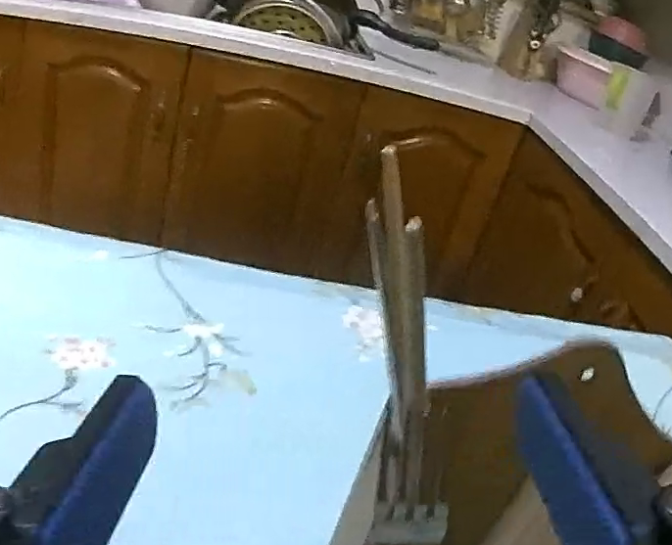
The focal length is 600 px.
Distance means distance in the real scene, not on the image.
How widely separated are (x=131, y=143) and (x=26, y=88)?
255 mm

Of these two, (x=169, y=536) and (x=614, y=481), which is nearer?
(x=614, y=481)

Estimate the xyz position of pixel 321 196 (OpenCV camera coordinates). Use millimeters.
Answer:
(-30, -161, 1271)

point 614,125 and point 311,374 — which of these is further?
point 614,125

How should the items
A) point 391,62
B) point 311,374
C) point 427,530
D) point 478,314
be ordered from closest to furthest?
point 427,530 → point 311,374 → point 478,314 → point 391,62

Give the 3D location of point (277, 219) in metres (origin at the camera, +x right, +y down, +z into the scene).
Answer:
(-0.125, -0.113, 1.292)

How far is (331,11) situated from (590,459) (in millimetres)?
1222

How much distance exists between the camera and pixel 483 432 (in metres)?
0.237

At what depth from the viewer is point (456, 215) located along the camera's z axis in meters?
1.321

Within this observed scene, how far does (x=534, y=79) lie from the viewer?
1.559 metres

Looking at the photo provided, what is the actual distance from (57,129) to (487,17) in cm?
107.9

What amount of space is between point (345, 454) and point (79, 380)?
0.583ft

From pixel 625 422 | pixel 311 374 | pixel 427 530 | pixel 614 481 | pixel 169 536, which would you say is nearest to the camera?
pixel 614 481

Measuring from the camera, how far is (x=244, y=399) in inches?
15.57

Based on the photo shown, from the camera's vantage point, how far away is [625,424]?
0.230 metres

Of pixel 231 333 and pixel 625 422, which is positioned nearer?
pixel 625 422

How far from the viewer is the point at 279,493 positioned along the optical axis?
1.113 feet

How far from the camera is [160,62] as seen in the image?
1.081 metres

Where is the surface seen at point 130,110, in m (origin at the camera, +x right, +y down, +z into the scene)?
(-0.410, -0.320, 1.128)

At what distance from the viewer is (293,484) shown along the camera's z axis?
0.347m

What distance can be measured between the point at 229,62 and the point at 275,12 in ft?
0.511

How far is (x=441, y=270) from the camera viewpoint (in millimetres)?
1400

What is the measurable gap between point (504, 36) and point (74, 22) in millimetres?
1126
